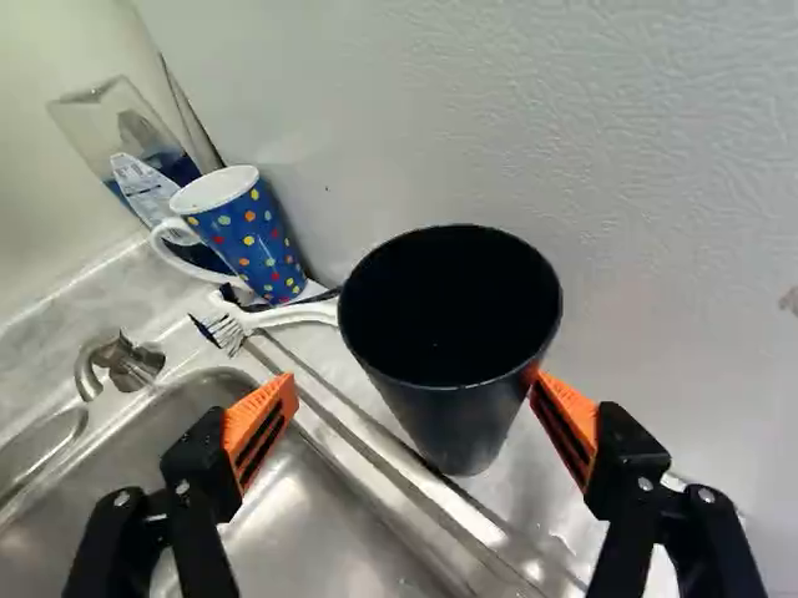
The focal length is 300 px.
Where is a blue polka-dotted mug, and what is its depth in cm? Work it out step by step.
Pixel: (258, 243)
Endpoints: (181, 270), (281, 220)
Size in pixels = sqrt((281 - 181)^2 + (270 - 220)^2) = 112 px
Physical size: about 12.5 cm
Depth = focal length * physical size / size in pixels = 300 * 12.5 / 112 = 33.5 cm
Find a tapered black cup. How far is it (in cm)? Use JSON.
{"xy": [450, 343], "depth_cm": 18.8}
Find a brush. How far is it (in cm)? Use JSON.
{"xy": [271, 318], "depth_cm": 33.2}
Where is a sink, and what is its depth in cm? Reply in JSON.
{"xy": [281, 517], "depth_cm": 39.9}
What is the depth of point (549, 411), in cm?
15.7
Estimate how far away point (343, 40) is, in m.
0.149
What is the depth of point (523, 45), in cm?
10.4
